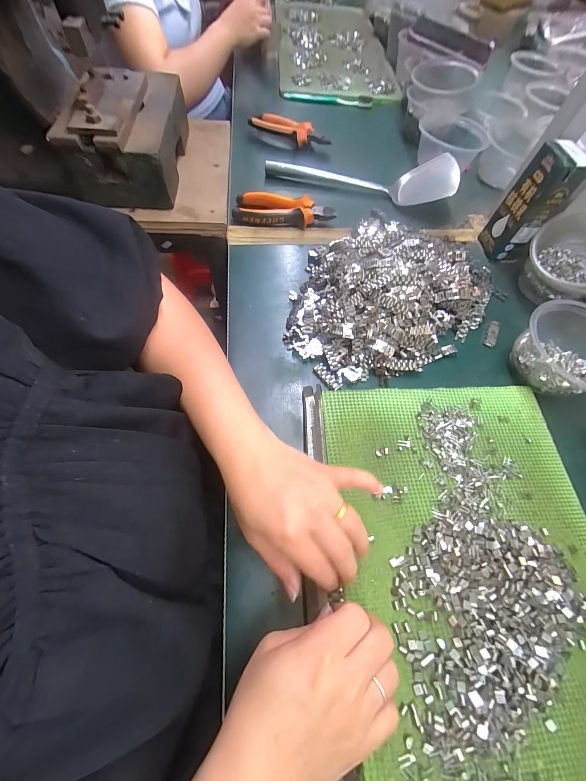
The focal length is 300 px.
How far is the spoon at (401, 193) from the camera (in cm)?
48.1
